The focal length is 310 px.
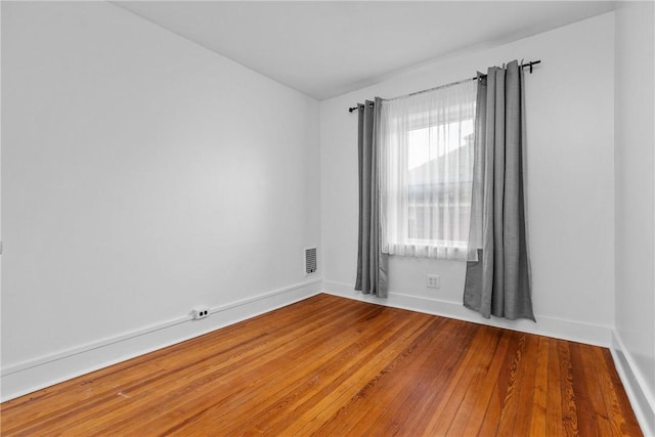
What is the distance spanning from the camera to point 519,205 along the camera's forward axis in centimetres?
255

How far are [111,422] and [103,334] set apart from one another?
0.74 metres

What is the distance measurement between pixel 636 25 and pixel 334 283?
130 inches

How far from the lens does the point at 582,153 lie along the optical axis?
237cm

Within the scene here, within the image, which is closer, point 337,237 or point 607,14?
point 607,14

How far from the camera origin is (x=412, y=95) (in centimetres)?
319

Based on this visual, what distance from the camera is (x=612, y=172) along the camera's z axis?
2.27 m

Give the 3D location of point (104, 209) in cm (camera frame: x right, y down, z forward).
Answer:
(-151, -6, 210)

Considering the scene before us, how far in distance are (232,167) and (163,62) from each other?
3.20 ft

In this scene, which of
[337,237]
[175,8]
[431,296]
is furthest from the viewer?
[337,237]

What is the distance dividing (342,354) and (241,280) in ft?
4.17

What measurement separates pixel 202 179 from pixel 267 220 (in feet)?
2.77

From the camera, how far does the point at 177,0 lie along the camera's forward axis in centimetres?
211

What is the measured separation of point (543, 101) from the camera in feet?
8.25

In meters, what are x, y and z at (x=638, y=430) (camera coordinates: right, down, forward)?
(1.43, 0.97, 1.42)

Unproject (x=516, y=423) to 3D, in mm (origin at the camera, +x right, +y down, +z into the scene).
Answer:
(901, 977, 1479)

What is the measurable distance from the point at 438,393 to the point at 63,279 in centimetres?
234

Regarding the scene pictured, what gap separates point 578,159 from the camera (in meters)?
2.39

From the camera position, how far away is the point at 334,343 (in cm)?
243

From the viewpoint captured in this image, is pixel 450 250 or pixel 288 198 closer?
pixel 450 250

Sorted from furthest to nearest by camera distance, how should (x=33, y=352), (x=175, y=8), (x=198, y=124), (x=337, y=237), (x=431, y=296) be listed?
1. (x=337, y=237)
2. (x=431, y=296)
3. (x=198, y=124)
4. (x=175, y=8)
5. (x=33, y=352)

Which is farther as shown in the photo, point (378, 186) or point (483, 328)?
point (378, 186)

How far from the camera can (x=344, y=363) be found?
6.88 feet
